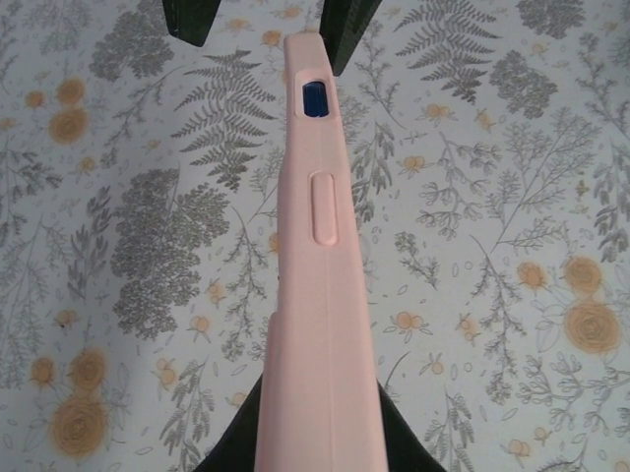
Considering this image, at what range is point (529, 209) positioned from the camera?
0.356 m

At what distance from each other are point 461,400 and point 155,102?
38.1cm

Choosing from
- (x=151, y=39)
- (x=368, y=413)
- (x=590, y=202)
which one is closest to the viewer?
(x=368, y=413)

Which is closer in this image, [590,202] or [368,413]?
[368,413]

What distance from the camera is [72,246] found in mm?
375

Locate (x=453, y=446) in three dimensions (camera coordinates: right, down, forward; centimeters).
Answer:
(9.9, 15.1, 30.5)

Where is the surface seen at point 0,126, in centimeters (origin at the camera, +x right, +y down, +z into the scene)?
(-31.8, -11.1, 42.2)

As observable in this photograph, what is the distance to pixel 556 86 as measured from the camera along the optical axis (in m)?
0.391

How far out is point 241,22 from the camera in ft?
1.445

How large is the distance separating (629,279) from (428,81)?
0.779 feet

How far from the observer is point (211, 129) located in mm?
403

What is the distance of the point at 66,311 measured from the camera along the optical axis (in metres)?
0.357

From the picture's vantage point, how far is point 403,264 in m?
0.349

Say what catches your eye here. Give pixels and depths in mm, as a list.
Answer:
- pink phone case [323, 295]: 59 mm

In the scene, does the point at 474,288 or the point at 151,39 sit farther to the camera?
the point at 151,39

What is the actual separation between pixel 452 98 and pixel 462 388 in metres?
0.253

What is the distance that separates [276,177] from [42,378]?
25.4 centimetres

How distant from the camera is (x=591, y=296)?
1.084 ft
